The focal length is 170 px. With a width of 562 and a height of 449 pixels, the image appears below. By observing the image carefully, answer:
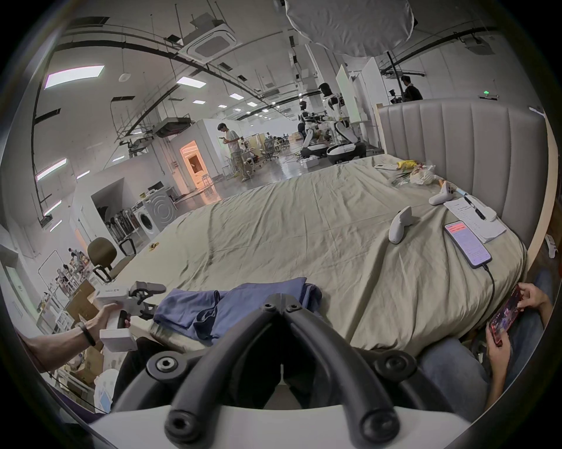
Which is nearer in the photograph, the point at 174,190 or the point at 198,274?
the point at 198,274

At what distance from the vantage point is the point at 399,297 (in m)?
0.242

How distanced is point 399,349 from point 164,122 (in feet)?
25.717

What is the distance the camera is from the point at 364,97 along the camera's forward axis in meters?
2.670

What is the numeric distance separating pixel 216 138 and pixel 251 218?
6.916 metres

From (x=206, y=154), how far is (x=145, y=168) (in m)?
2.752

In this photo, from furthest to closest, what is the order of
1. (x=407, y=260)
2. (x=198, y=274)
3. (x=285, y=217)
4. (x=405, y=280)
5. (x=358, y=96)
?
(x=358, y=96)
(x=285, y=217)
(x=198, y=274)
(x=407, y=260)
(x=405, y=280)

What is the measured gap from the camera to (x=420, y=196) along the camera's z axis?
0.462 m

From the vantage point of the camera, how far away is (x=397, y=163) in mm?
723

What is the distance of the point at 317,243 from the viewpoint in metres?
0.467

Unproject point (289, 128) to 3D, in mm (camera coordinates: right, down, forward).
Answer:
(366, -4010, 6191)

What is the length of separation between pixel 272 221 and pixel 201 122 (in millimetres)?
7137

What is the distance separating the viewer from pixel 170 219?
256.5cm

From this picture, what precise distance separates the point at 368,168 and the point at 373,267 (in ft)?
2.402

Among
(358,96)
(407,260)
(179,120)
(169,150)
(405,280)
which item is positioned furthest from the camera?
(169,150)

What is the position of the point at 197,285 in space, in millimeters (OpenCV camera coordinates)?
(-267, 193, 465)

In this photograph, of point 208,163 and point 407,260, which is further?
point 208,163

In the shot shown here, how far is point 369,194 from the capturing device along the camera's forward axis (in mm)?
598

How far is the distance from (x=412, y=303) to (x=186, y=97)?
8.177 metres

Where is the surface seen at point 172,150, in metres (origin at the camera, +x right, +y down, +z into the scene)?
(-4.974, -3.399, 6.071)

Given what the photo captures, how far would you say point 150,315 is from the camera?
0.324 metres

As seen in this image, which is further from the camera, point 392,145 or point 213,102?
point 213,102

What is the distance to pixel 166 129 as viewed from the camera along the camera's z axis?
16.447 feet
